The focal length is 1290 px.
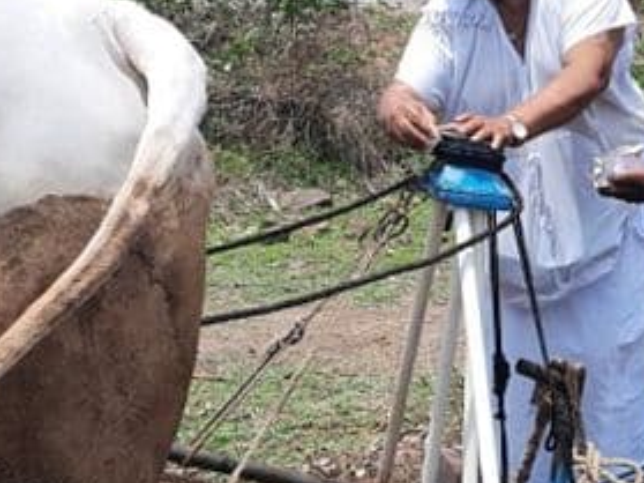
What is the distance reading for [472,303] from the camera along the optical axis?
2.56 m

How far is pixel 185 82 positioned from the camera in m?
1.99

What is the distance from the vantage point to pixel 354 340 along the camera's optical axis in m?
5.79

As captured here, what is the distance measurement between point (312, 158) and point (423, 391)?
412 cm

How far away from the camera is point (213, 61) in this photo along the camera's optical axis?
938 cm

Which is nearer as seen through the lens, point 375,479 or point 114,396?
point 114,396

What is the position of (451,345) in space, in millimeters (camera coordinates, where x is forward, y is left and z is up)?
(3051, -305, -246)

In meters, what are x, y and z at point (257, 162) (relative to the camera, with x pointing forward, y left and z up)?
(9.03, 0.43, 0.54)

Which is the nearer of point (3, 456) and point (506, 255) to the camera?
point (3, 456)

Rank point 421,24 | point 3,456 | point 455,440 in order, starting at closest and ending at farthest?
point 3,456, point 421,24, point 455,440

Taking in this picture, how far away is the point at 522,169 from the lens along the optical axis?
11.2ft

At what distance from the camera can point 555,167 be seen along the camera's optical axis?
3.41m

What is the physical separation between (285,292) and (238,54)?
10.4 ft

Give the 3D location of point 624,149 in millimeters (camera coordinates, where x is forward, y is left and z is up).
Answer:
(3107, -738, 227)

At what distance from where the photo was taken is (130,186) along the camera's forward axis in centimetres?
181

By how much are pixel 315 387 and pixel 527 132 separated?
8.17 ft

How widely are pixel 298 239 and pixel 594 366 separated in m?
4.29

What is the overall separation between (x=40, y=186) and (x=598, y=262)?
1.97 meters

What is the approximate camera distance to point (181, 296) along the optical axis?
2.05m

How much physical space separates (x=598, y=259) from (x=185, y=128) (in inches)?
71.5

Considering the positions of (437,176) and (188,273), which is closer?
(188,273)

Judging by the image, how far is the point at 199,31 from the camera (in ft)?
30.9

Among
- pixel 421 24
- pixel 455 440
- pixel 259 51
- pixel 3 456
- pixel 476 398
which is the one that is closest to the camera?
pixel 3 456
